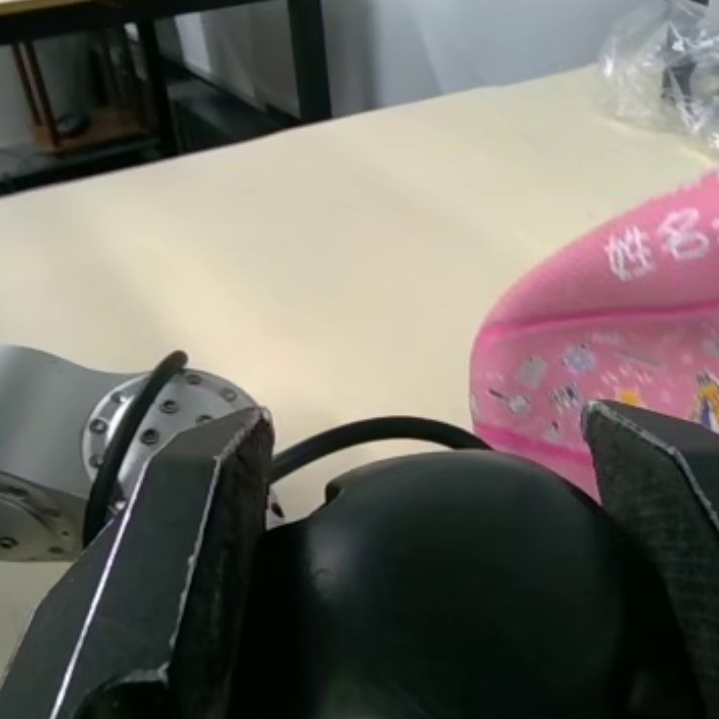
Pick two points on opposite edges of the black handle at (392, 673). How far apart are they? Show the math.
Real span: about 3.6 cm
Edge pixels: (251, 685), (643, 653)
Span in the image = sqrt((643 - 251)^2 + (685 - 653)^2) = 393 px
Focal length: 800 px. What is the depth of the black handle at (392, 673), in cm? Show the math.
Depth = focal length * real span / span in the image = 800 * 3.6 / 393 = 7.3 cm
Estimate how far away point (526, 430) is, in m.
0.268
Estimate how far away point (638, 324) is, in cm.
25.3
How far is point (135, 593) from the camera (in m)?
0.063
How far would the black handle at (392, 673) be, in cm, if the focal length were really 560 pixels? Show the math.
Depth = focal length * real span / span in the image = 560 * 3.6 / 393 = 5.1 cm
